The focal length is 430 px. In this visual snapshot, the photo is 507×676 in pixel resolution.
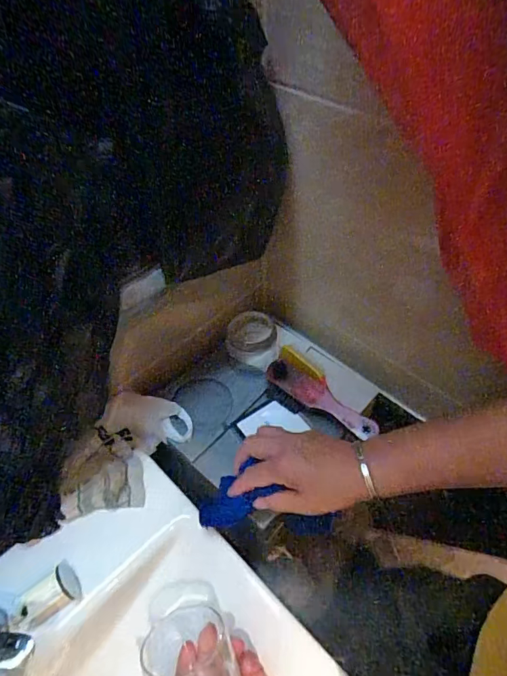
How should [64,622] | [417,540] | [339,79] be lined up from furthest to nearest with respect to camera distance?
[417,540] > [64,622] > [339,79]

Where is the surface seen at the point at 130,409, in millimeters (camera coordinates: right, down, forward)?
(-157, 91, 551)

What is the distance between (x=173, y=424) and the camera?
0.556 meters

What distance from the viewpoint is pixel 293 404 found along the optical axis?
0.563 metres

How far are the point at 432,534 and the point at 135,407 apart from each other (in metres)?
0.445

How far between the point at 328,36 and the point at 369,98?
0.091 metres

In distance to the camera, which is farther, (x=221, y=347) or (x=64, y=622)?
(x=221, y=347)

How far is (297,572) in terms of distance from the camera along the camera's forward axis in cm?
57.0

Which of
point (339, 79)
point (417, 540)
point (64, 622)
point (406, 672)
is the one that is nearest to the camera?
point (339, 79)

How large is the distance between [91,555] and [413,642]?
1.285 feet

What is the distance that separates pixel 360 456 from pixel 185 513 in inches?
9.18

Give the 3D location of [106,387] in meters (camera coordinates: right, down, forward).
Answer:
(-0.185, 0.063, 0.543)

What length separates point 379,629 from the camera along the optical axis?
527 mm

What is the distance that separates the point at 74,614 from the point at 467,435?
1.429 ft

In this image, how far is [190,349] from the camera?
0.601 metres

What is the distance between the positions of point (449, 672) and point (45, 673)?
0.435 meters

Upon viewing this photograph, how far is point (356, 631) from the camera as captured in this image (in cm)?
52.7

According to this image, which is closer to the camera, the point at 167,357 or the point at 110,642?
the point at 110,642

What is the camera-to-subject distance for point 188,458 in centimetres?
53.5

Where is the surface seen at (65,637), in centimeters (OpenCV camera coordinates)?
(-19.5, 31.0, 44.8)

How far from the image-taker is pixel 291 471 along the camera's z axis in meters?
0.420

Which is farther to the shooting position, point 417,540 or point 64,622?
point 417,540

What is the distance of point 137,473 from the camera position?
0.523 meters
